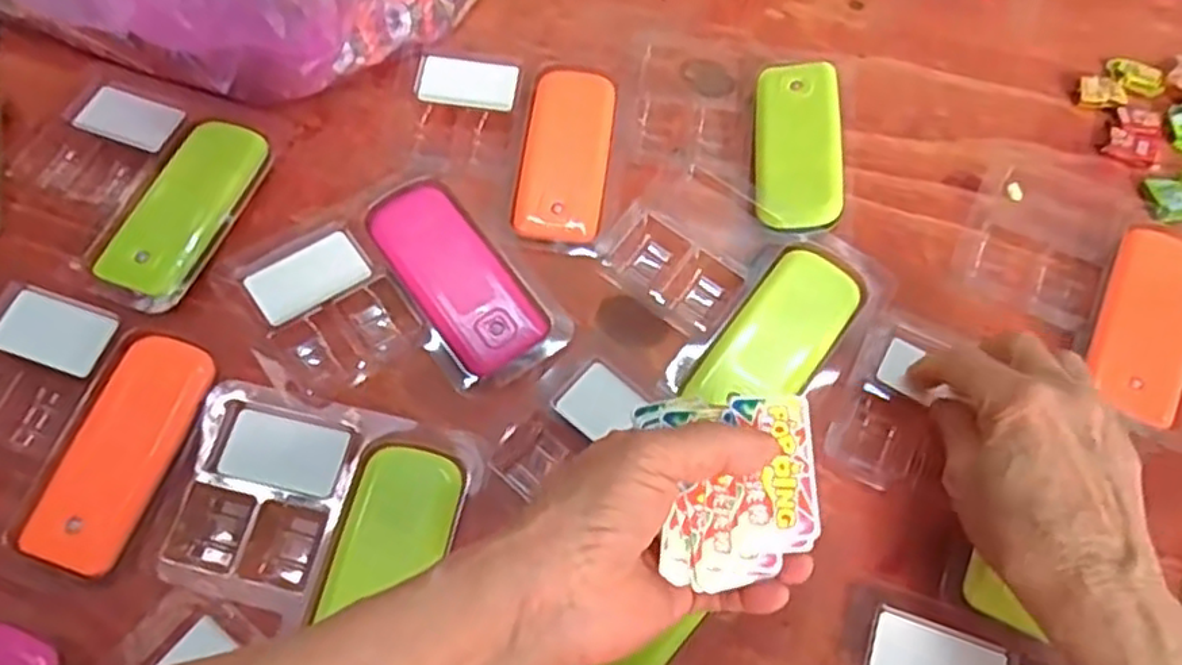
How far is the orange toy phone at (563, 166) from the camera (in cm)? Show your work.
Edge pixels: (578, 70), (554, 243)
Physical span across the line of sight ≈ 9.4 cm
Span in the image = sqrt((578 - 554)^2 + (243 - 70)^2) = 175 px
Focal length ≈ 810 px
Distance = focal length * physical span / span in the image = 810 * 9.4 / 175 = 43.5 cm
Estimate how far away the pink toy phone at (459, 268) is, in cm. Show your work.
Edge pixels: (398, 191), (517, 358)
Physical span across the line of sight ≈ 10.1 cm
Span in the image = sqrt((517 - 398)^2 + (358 - 191)^2) = 205 px
Distance = focal length * physical span / span in the image = 810 * 10.1 / 205 = 39.9 cm
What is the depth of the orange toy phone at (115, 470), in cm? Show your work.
Edge pixels: (184, 341), (58, 568)
Physical span across the line of sight ≈ 11.3 cm
Span in the image = sqrt((184 - 58)^2 + (568 - 341)^2) = 260 px
Distance = focal length * physical span / span in the image = 810 * 11.3 / 260 = 35.2 cm
